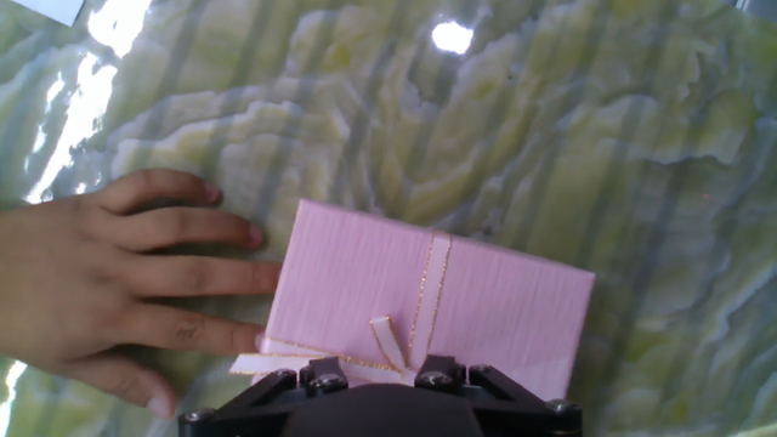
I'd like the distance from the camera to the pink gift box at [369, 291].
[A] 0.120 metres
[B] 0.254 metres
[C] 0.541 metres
B
